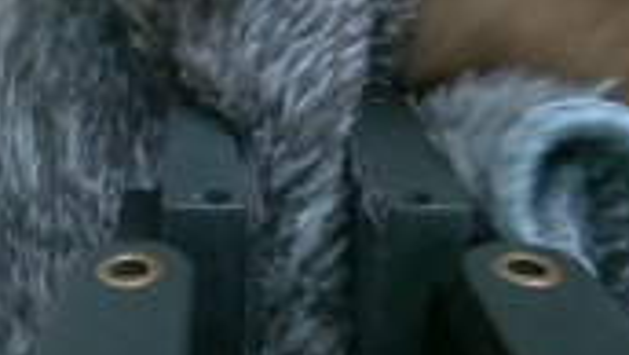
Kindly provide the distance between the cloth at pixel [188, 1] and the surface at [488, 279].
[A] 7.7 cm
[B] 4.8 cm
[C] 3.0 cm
B
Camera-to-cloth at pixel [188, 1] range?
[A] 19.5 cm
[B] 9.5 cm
B
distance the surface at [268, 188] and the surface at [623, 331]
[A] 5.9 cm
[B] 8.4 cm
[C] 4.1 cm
C
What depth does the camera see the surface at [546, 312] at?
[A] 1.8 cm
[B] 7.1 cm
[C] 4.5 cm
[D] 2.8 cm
B
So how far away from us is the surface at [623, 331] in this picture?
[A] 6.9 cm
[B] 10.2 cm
A
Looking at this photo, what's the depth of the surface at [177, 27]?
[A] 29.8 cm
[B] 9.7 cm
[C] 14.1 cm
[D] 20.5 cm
B
